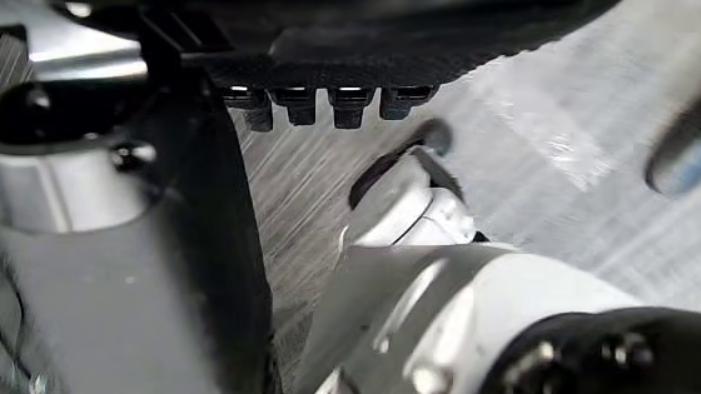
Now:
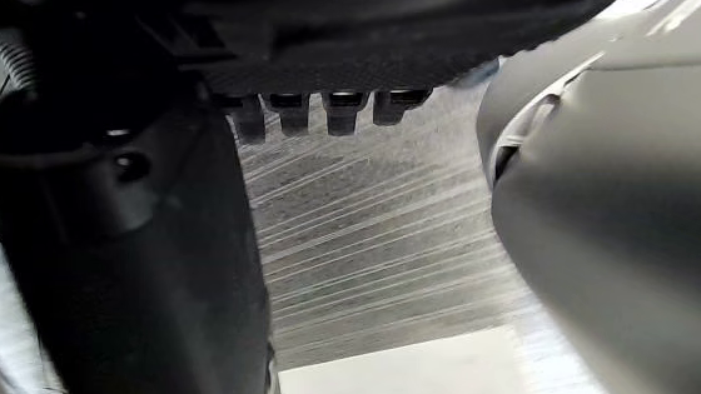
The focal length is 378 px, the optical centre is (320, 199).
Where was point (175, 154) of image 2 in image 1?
on the gripper
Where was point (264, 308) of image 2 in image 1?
on the gripper
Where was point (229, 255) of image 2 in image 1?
on the gripper
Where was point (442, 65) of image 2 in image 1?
on the gripper
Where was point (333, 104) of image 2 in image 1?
on the gripper
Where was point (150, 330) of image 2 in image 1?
on the gripper
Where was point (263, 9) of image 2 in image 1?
on the gripper
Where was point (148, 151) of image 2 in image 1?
on the gripper
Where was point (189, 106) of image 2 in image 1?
on the gripper
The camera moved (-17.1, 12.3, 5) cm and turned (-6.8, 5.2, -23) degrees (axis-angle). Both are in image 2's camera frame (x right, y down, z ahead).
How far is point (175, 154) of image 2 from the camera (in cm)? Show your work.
In image 1: it moves with the camera, so can't triangulate
Estimated depth ≈ 5.0 cm
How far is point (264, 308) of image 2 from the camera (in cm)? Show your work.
In image 1: it moves with the camera, so can't triangulate
Estimated depth ≈ 7.3 cm
